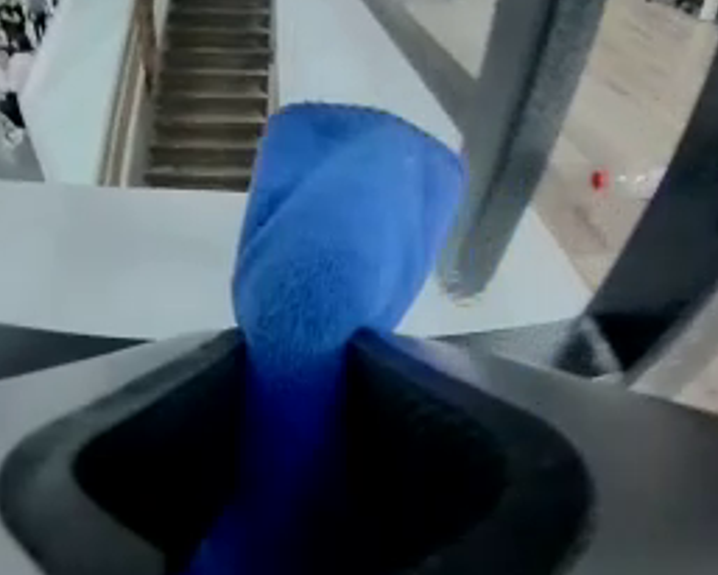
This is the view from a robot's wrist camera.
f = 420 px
What's the distance from my viewpoint to the spot at (227,177)? Around 365 centimeters
Straight-line distance, the spot at (6,171) to the spot at (104,132)? Around 265 centimeters
From where the camera is, is the spot at (79,20) the more distant one compared to the spot at (9,129)? Return a boolean. False
Give the depth of the spot at (104,132) relative to the camera. Around 273 centimeters
